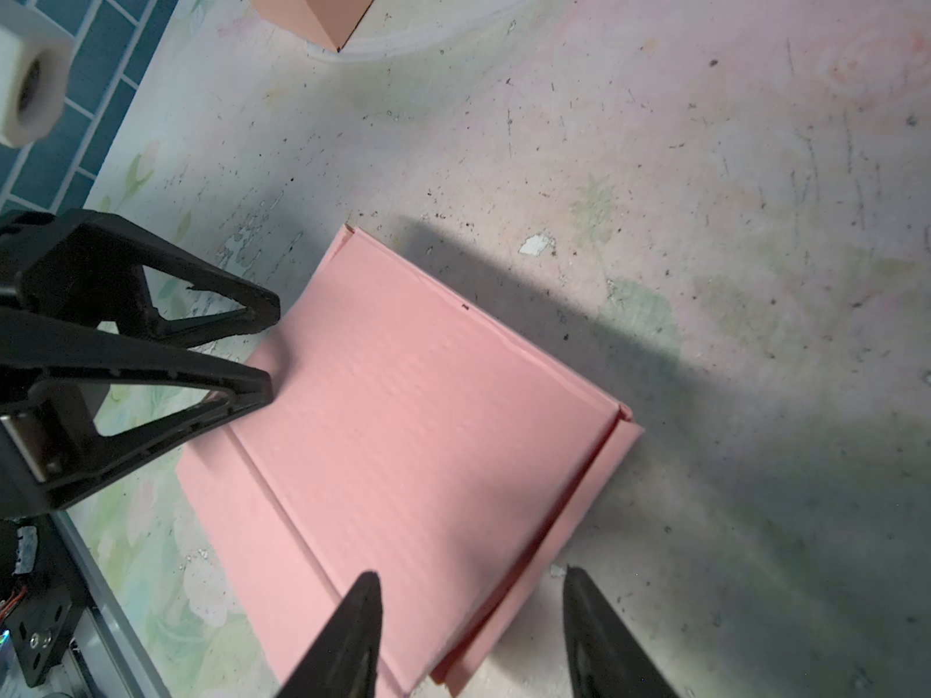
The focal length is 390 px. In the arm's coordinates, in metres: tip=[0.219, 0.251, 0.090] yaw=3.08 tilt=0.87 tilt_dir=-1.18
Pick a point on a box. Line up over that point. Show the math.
Box: pixel (412, 435)
Going straight down, the gripper lands at: (501, 571)
Error right in the image ≈ -0.032 m
Error up in the image ≈ 0.039 m
Image right, in the arm's axes = (cos(yaw), sin(yaw)) = (cos(3.08), sin(3.08)) = (-0.998, 0.062)
Image up, in the arm's axes = (-sin(yaw), cos(yaw)) = (-0.062, -0.998)
Move = error right · image right + error up · image up = -0.032 · (-0.998, 0.062) + 0.039 · (-0.062, -0.998) = (0.030, -0.041) m
Target = tip + move = (0.219, 0.251) + (0.030, -0.041) = (0.249, 0.210) m
Distance to move = √(0.030² + (-0.041)²) = 0.051 m
Already lined up (within 0.02 m)? 0.051 ≥ 0.02, so no
